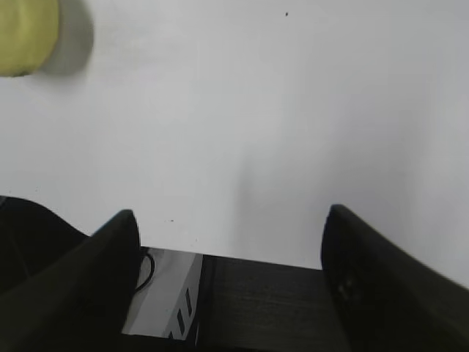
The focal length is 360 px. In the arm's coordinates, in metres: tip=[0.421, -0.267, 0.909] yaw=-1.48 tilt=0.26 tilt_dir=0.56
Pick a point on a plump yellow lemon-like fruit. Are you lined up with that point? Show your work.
Plump yellow lemon-like fruit: pixel (26, 33)
Spot straight below the gripper: (252, 161)
Gap right in the picture ≈ -0.132 m
Gap up in the picture ≈ 0.082 m
Picture right, in the arm's axes = (cos(yaw), sin(yaw)) = (cos(-1.48), sin(-1.48)) = (0.091, -0.996)
Picture up, in the arm's axes = (-sin(yaw), cos(yaw)) = (0.996, 0.091)
Move = gap right × picture right + gap up × picture up = -0.132 × (0.091, -0.996) + 0.082 × (0.996, 0.091) = (0.070, 0.139) m
Target = tip + move = (0.421, -0.267) + (0.070, 0.139) = (0.491, -0.128) m
Distance to move = √(0.070² + 0.139²) = 0.156 m
Lined up (within 0.02 m)? 0.156 ≥ 0.02, so no
